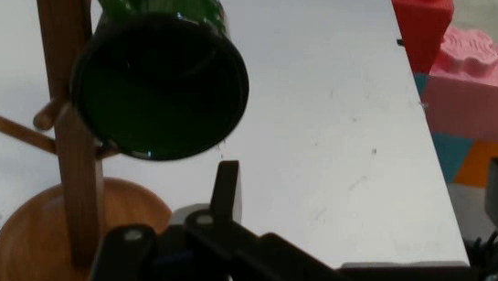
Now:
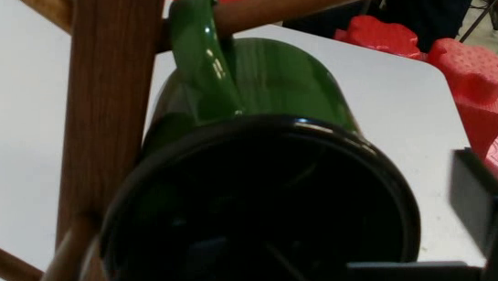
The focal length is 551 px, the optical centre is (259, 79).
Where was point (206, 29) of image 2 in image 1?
out of view
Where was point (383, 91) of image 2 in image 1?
[328, 1]
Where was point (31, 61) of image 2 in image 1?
[26, 11]
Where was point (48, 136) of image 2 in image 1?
hidden
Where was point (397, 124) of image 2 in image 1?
[339, 27]
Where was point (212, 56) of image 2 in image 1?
out of view
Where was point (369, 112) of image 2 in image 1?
[315, 20]
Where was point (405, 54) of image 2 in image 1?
out of view
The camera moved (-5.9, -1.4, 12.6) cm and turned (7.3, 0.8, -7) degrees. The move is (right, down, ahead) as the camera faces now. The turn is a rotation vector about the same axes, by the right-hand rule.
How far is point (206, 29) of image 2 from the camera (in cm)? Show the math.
Match in image 1: out of view, so can't triangulate
Estimated depth ≈ 15.0 cm
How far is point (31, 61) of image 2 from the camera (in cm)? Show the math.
Match in image 1: (26, 11)
Lens distortion: small
Corrected for the turn = (26, 11) rotated by (-7.3, -0.8, 7) degrees = (25, 53)
Shift in y = 53 - 61 = -8 px, too small to triangulate
Estimated depth ≈ 60.2 cm
